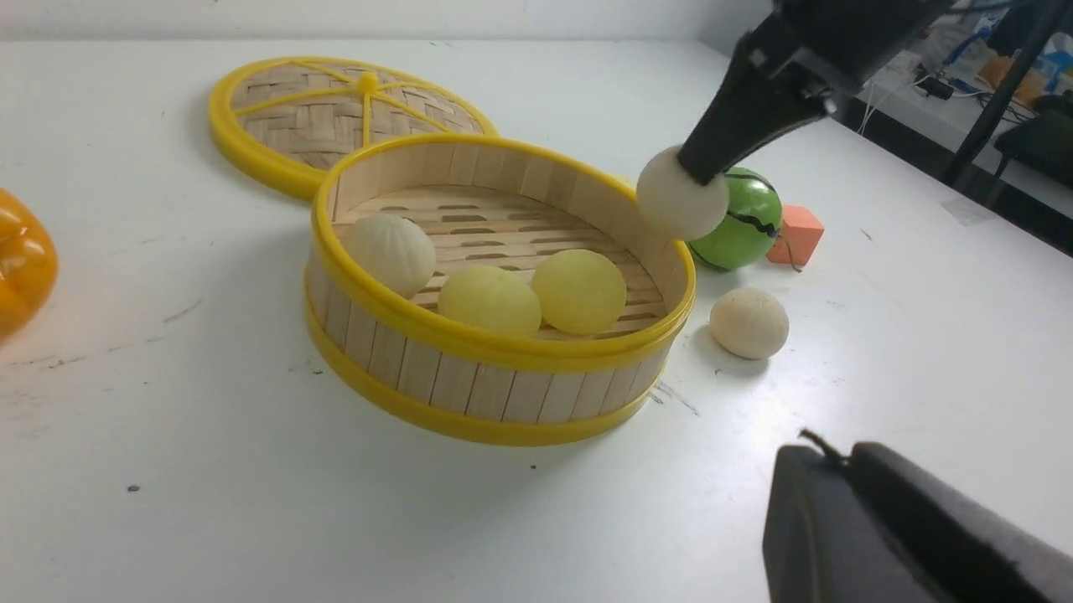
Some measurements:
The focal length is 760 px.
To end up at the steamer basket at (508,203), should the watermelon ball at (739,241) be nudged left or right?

left

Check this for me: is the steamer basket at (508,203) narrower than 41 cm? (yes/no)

Yes.

